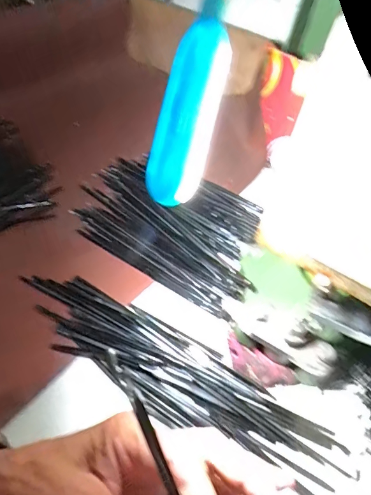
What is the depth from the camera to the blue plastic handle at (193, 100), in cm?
15.9
